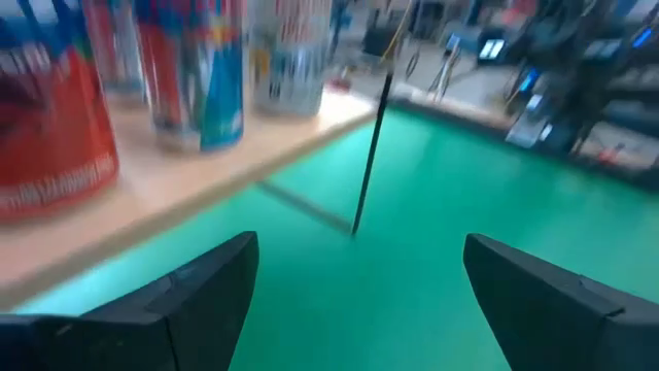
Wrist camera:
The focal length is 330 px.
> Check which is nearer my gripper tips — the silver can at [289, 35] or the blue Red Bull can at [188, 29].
The blue Red Bull can.
